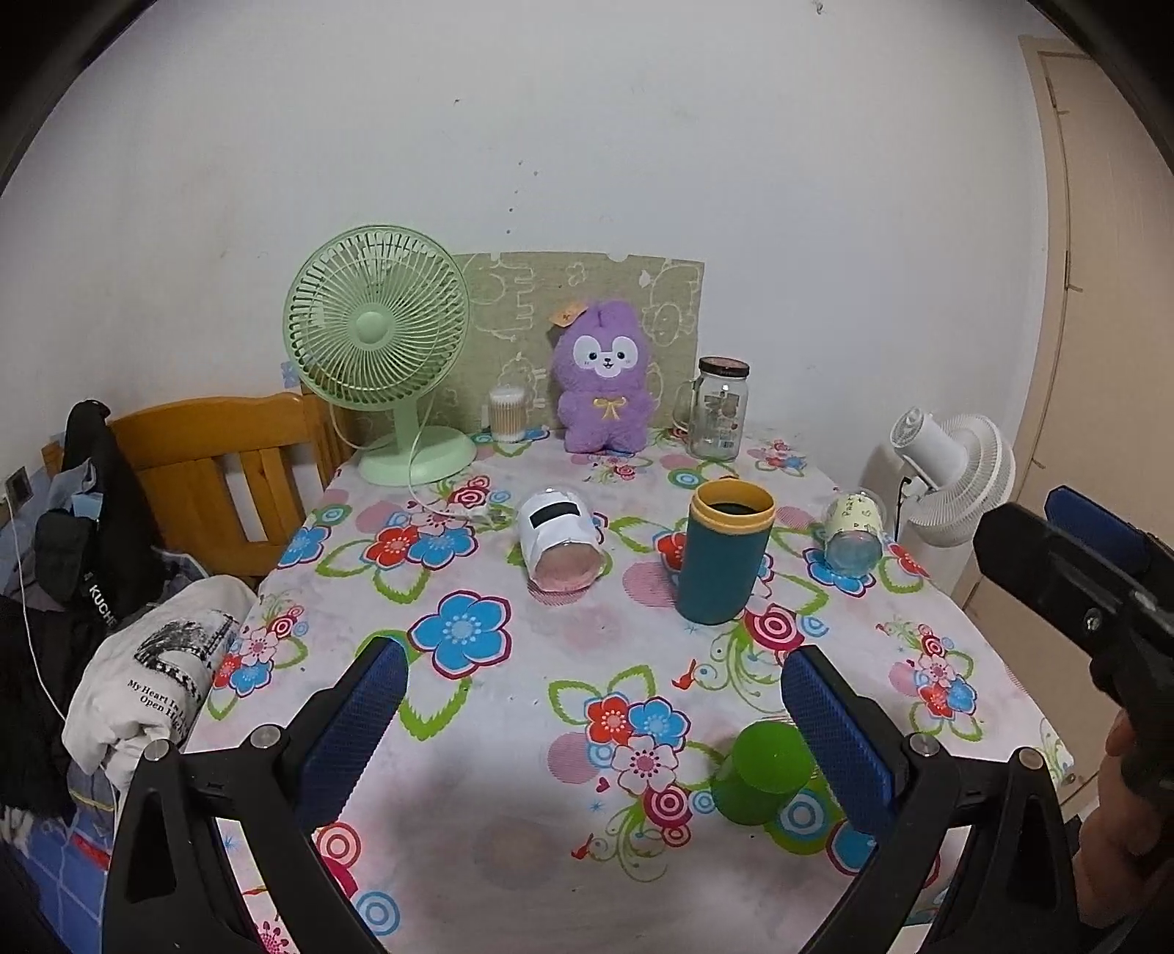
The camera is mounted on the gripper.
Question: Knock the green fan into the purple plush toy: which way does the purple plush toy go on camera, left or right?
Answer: right

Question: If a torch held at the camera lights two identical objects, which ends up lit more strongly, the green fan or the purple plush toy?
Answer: the green fan

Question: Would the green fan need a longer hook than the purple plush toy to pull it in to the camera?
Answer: no

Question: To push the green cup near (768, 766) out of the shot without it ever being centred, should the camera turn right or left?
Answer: left

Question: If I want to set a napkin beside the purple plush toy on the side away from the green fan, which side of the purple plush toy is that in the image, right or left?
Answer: right

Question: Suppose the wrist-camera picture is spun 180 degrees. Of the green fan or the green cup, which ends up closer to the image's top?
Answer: the green cup

